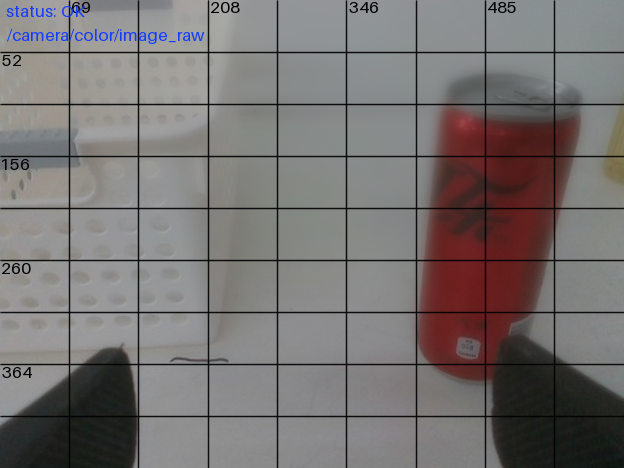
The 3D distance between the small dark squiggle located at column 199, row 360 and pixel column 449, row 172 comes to 17 cm.
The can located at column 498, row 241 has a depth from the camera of 25 cm.
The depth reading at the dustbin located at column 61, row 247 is 27 cm.
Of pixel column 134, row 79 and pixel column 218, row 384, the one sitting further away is pixel column 134, row 79.
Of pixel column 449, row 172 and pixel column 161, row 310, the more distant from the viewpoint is pixel column 161, row 310.
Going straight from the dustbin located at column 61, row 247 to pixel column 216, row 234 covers 8 cm.
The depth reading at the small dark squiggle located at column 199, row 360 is 32 cm.
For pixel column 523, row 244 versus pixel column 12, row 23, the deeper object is pixel column 12, row 23.
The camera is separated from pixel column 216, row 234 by 31 cm.
